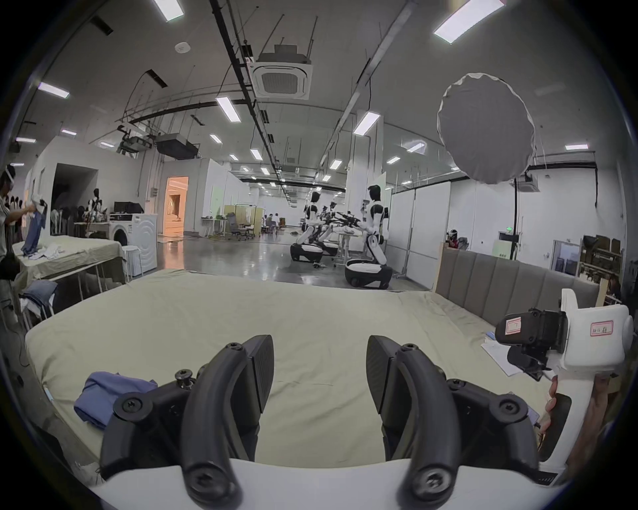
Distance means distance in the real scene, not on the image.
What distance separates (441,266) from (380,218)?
1.533m

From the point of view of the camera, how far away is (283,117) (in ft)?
20.233

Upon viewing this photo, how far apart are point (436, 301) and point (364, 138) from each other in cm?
658.2

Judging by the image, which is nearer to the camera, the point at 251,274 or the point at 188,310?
the point at 188,310

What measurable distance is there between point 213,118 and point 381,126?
6.760 metres

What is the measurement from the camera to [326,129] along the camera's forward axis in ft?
21.272

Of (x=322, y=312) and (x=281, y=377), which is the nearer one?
(x=281, y=377)

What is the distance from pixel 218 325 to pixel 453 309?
1178 mm

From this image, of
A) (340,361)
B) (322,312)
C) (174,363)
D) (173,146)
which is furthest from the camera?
(173,146)

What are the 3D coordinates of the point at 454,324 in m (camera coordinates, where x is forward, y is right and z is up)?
(0.705, 0.639, -0.326)

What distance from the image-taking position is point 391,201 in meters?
4.281

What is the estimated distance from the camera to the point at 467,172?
1.081 metres

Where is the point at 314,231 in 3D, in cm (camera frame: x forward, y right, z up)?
(455.1, -11.4, 58.7)

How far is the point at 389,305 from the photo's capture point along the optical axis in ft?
3.113

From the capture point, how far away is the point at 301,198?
26.386 ft

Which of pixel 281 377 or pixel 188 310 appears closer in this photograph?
pixel 281 377

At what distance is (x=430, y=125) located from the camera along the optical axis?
5.116 m

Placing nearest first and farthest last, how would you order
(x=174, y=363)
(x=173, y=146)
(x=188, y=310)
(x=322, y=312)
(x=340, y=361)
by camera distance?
(x=174, y=363), (x=340, y=361), (x=188, y=310), (x=322, y=312), (x=173, y=146)

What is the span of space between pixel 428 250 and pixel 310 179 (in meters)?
6.990

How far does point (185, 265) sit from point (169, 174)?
18.775ft

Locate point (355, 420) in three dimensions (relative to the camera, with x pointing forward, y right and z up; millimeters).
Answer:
(285, 74, -337)

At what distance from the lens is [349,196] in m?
6.190

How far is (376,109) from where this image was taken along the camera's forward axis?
5.108 m
